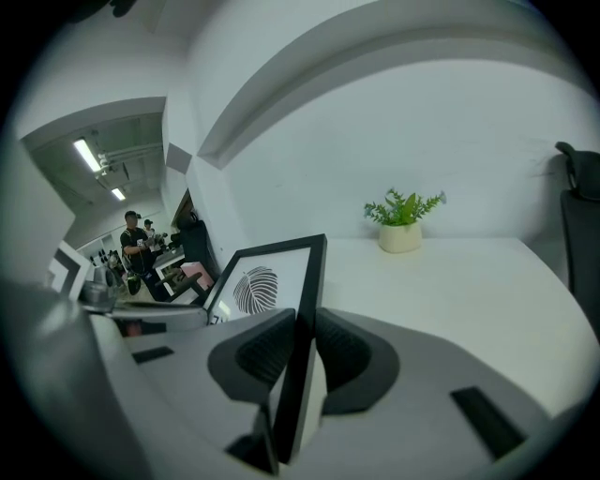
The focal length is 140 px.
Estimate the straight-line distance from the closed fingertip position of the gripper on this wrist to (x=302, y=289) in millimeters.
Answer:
25

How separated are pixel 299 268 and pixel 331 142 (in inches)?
20.39

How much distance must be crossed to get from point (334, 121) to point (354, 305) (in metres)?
0.584

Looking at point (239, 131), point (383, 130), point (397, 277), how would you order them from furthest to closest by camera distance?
point (239, 131)
point (383, 130)
point (397, 277)

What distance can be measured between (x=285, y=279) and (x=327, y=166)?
50.6cm

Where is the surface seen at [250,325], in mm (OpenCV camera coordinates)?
(-31, 52, 73)

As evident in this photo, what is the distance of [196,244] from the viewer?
1.116 meters

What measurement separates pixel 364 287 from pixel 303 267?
0.206 metres

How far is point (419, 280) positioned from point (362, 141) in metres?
0.453

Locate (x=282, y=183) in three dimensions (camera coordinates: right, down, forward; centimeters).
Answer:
(-10.2, -27.5, 67.2)

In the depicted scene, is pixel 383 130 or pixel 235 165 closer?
pixel 383 130

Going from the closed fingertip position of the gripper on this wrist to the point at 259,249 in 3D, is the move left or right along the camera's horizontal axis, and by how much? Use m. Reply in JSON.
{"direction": "left", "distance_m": 0.052}

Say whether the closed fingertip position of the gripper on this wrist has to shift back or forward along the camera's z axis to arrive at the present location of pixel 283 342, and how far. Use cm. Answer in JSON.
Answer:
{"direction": "back", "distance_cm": 2.0}

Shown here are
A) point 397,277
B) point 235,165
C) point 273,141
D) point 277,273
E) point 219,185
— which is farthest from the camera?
point 219,185

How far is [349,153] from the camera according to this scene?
44.6 centimetres

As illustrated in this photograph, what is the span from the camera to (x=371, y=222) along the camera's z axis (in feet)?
1.626

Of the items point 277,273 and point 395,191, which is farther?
point 395,191

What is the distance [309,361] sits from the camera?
9.6 centimetres

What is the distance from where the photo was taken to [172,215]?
3095 mm

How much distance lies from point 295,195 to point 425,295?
0.607 meters

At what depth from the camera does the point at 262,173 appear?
2.389 feet

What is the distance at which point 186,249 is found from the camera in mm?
1194

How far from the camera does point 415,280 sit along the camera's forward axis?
0.800 ft

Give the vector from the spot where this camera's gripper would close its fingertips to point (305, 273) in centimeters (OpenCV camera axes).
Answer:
(0.9, -1.8, 3.2)

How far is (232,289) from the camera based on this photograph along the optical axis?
15.5 cm

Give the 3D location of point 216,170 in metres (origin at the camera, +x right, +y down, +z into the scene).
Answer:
(-0.692, -0.544, 0.955)

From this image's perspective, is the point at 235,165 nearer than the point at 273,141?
No
